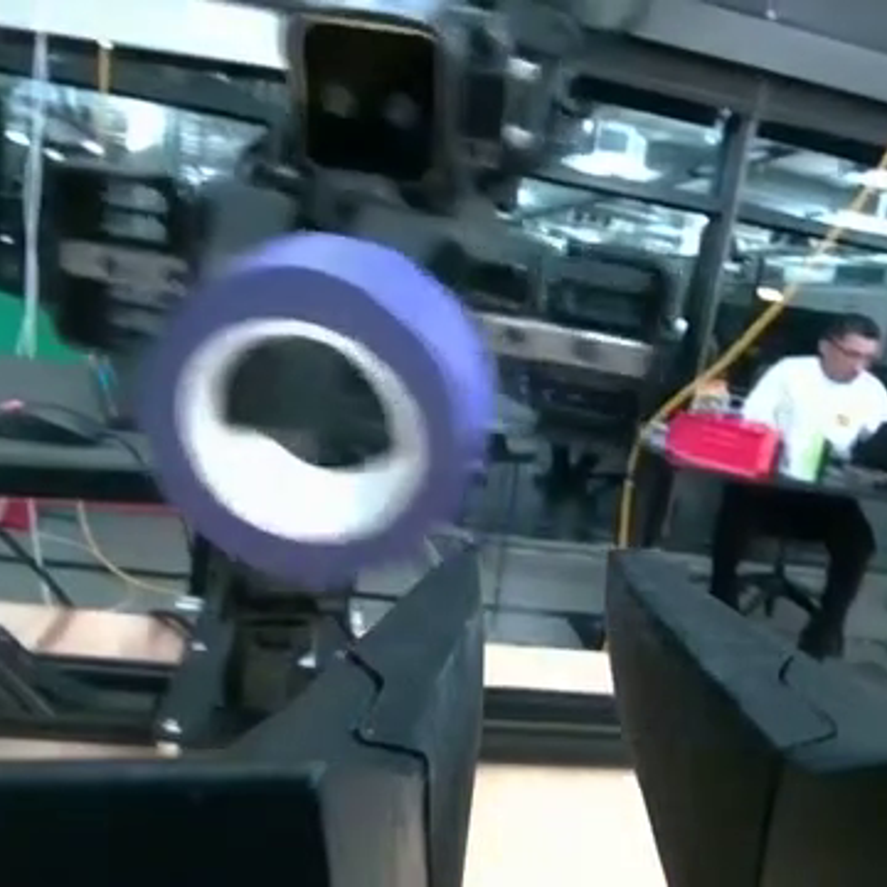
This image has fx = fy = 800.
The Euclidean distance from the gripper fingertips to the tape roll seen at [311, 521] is 2.0 inches.
